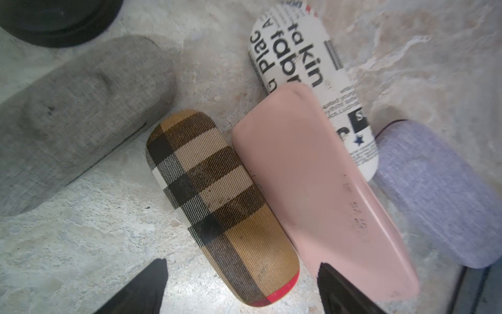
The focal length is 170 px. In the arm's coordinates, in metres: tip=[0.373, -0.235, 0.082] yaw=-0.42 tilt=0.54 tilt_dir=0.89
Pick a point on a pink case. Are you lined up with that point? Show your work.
Pink case: at (320, 195)
Going straight down, the gripper lands at: (237, 240)
Gap right in the image ≈ 0.057 m
Gap up in the image ≈ 0.031 m
Image right, in the arm's axes = (cos(yaw), sin(yaw)) = (cos(-0.42), sin(-0.42)) = (0.913, -0.408)
Image up, in the arm's axes = (-sin(yaw), cos(yaw)) = (0.408, 0.913)
Move = gap right × image right + gap up × image up = 0.057 × (0.913, -0.408) + 0.031 × (0.408, 0.913) = (0.065, 0.005) m
Goal = tip + move = (0.373, -0.235) + (0.065, 0.005) = (0.438, -0.230) m
Distance to move = √(0.065² + 0.005²) = 0.065 m
Lined up (within 0.02 m)? 0.065 ≥ 0.02, so no
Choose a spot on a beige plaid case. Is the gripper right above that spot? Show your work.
Beige plaid case: at (223, 206)
Going straight down, the gripper lands at: (237, 240)
Gap right in the image ≈ -0.011 m
Gap up in the image ≈ 0.024 m
Image right, in the arm's axes = (cos(yaw), sin(yaw)) = (cos(-0.42), sin(-0.42)) = (0.913, -0.408)
Image up, in the arm's axes = (-sin(yaw), cos(yaw)) = (0.408, 0.913)
Move = gap right × image right + gap up × image up = -0.011 × (0.913, -0.408) + 0.024 × (0.408, 0.913) = (0.000, 0.026) m
Goal = tip + move = (0.373, -0.235) + (0.000, 0.026) = (0.373, -0.209) m
Distance to move = √(0.000² + 0.026²) = 0.026 m
Lined up (within 0.02 m)? 0.026 ≥ 0.02, so no
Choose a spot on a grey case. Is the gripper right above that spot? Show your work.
Grey case: at (76, 119)
Going straight down, the gripper lands at: (237, 240)
Gap right in the image ≈ -0.109 m
Gap up in the image ≈ 0.080 m
Image right, in the arm's axes = (cos(yaw), sin(yaw)) = (cos(-0.42), sin(-0.42)) = (0.913, -0.408)
Image up, in the arm's axes = (-sin(yaw), cos(yaw)) = (0.408, 0.913)
Move = gap right × image right + gap up × image up = -0.109 × (0.913, -0.408) + 0.080 × (0.408, 0.913) = (-0.067, 0.118) m
Goal = tip + move = (0.373, -0.235) + (-0.067, 0.118) = (0.306, -0.117) m
Distance to move = √((-0.067)² + 0.118²) = 0.136 m
Lined up (within 0.02 m)? 0.136 ≥ 0.02, so no
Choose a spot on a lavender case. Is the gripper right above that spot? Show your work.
Lavender case: at (439, 195)
Going straight down, the gripper lands at: (237, 240)
Gap right in the image ≈ 0.186 m
Gap up in the image ≈ 0.027 m
Image right, in the arm's axes = (cos(yaw), sin(yaw)) = (cos(-0.42), sin(-0.42)) = (0.913, -0.408)
Image up, in the arm's axes = (-sin(yaw), cos(yaw)) = (0.408, 0.913)
Move = gap right × image right + gap up × image up = 0.186 × (0.913, -0.408) + 0.027 × (0.408, 0.913) = (0.181, -0.051) m
Goal = tip + move = (0.373, -0.235) + (0.181, -0.051) = (0.554, -0.286) m
Distance to move = √(0.181² + (-0.051)²) = 0.188 m
Lined up (within 0.02 m)? 0.188 ≥ 0.02, so no
